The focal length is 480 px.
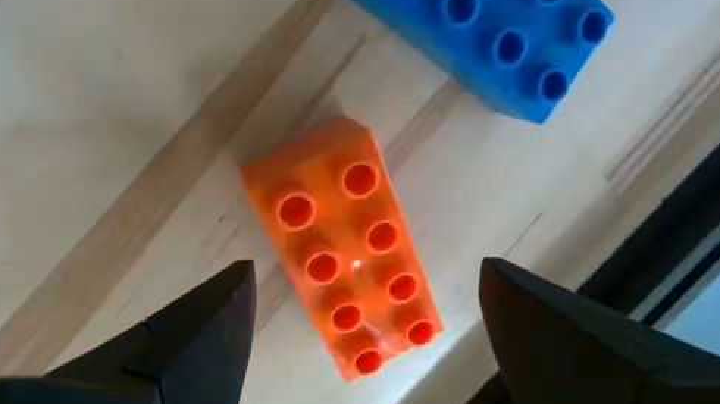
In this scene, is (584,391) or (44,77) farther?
(44,77)

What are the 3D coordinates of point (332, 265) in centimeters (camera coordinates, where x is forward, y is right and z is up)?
(11.9, -0.7, -1.6)

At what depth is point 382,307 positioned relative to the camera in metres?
0.129

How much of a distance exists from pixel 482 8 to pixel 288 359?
0.116 m

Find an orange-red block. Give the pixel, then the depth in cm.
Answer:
(343, 265), 12.0 cm

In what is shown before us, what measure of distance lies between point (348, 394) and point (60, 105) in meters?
0.127

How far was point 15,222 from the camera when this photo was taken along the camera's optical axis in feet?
0.362

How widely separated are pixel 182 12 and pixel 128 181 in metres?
0.043

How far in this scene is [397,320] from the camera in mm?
132

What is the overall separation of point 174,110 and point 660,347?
0.107 meters

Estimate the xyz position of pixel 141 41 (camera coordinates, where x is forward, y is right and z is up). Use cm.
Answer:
(10.7, -5.1, 3.7)

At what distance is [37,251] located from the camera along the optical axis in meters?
0.114

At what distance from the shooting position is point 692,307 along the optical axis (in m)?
0.200

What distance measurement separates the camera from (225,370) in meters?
0.082

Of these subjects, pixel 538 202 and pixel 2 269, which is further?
pixel 538 202

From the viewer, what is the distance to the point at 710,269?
18.9 centimetres

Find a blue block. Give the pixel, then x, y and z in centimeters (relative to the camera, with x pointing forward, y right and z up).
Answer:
(473, 11), at (10.8, 2.5, 4.3)

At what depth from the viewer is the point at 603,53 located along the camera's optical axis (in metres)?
0.153

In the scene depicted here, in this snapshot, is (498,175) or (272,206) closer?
(272,206)
